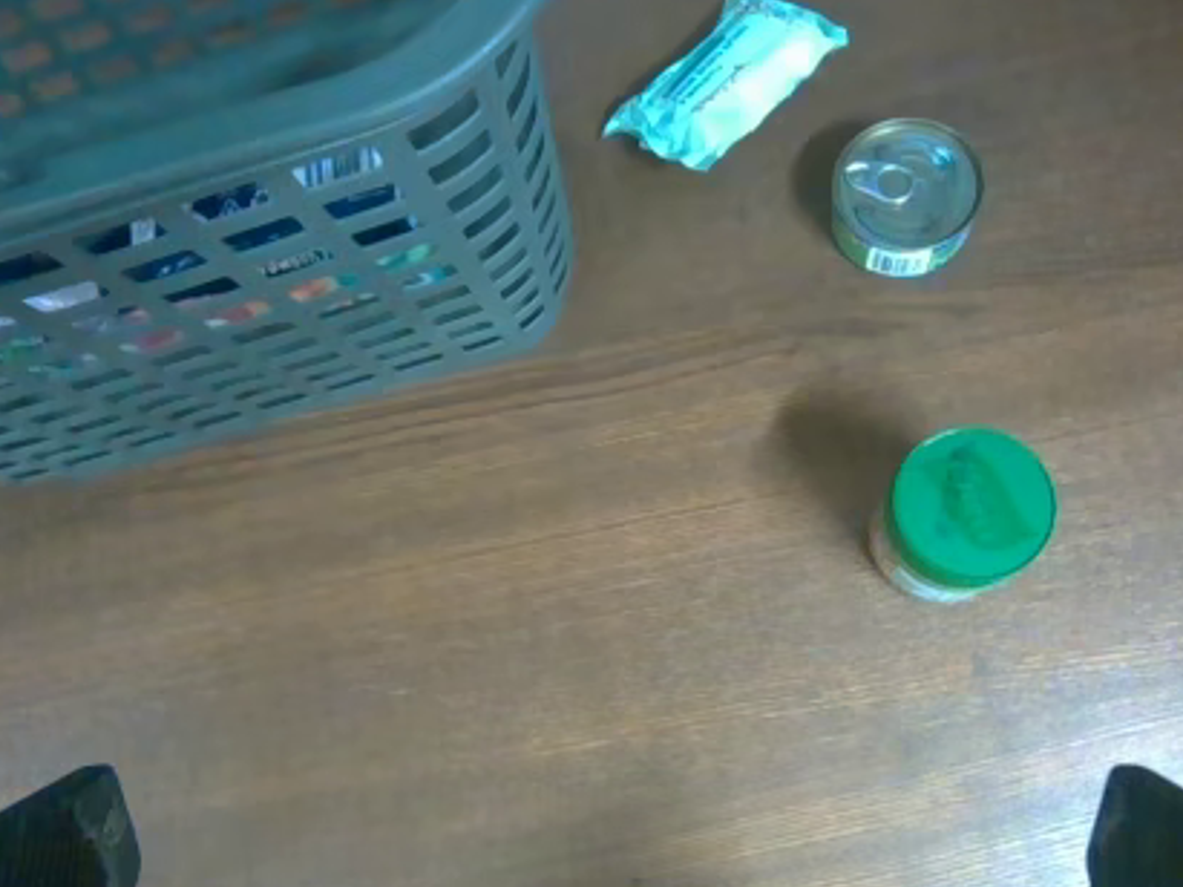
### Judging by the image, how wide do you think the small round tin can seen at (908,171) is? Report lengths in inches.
2.9 in

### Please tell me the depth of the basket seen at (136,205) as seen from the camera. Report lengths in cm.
24.7 cm

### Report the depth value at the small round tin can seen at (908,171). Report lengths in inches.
18.8 in

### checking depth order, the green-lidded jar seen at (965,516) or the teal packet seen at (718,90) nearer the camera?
The green-lidded jar

